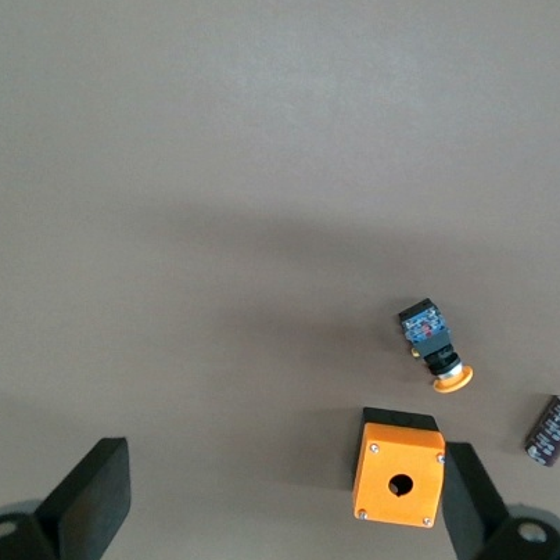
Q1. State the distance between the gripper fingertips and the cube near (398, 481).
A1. Approx. 14.0 in

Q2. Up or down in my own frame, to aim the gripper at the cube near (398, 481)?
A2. Down

